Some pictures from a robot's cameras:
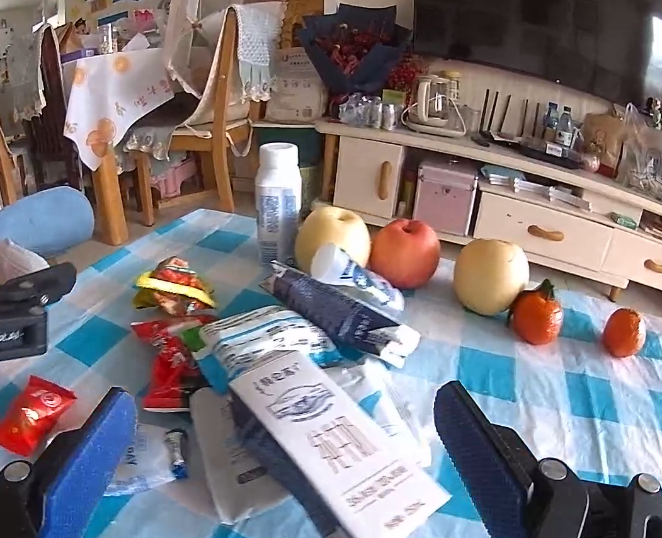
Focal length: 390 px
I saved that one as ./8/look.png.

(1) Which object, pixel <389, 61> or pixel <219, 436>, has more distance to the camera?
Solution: pixel <389, 61>
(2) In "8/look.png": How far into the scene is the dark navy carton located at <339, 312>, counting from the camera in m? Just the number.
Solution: 0.3
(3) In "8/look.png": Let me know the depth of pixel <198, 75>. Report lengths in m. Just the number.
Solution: 1.3
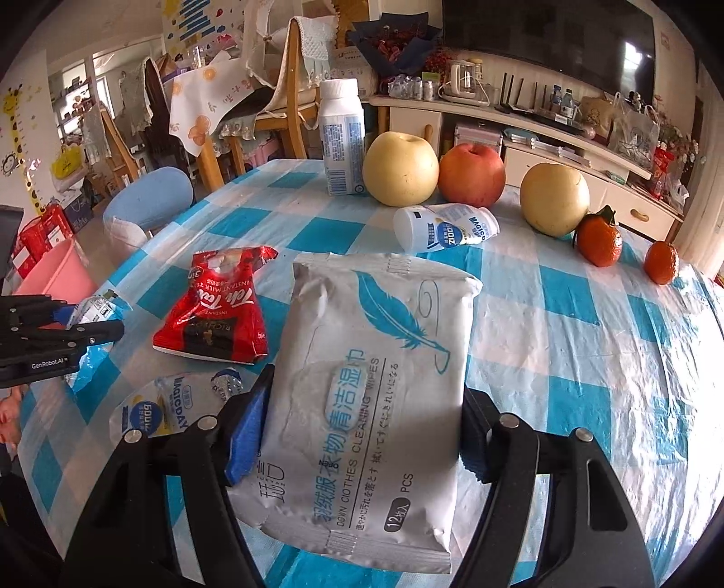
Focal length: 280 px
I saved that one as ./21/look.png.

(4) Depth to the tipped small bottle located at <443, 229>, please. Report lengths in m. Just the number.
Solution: 0.2
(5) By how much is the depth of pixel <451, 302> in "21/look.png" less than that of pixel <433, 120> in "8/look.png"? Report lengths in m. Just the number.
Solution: 1.2
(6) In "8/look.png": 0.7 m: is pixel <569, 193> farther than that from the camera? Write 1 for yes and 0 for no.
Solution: 1
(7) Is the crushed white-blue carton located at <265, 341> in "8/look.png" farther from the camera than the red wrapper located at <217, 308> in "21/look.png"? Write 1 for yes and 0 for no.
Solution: 1
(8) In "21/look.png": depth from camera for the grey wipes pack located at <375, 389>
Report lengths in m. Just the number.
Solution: 0.1
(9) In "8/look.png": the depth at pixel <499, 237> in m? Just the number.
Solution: 1.3
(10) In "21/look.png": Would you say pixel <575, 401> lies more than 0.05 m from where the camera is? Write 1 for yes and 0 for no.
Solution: 1
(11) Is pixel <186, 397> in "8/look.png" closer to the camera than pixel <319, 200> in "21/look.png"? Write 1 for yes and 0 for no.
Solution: 1
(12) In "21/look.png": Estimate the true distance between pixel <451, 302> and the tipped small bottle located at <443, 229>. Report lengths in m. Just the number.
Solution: 0.1
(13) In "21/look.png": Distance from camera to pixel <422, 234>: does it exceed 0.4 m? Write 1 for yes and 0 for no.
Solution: 0
